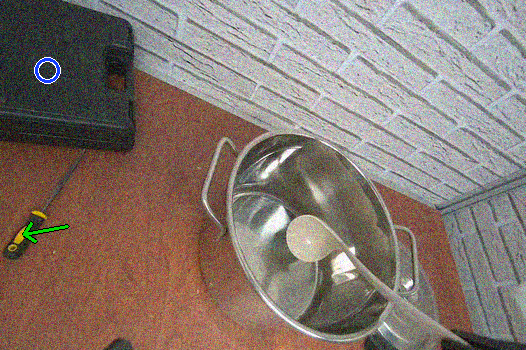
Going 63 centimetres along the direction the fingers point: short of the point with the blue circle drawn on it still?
No.

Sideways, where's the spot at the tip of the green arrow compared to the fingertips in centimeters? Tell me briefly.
Approximately 28.3 centimetres to the left.

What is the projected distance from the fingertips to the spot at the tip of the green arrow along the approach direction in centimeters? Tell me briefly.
Estimated 19.5 centimetres.

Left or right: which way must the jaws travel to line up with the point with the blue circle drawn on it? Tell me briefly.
Going by the photo, left.

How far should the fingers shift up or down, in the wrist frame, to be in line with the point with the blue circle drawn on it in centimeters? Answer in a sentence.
Nudge it 9.5 centimetres up.

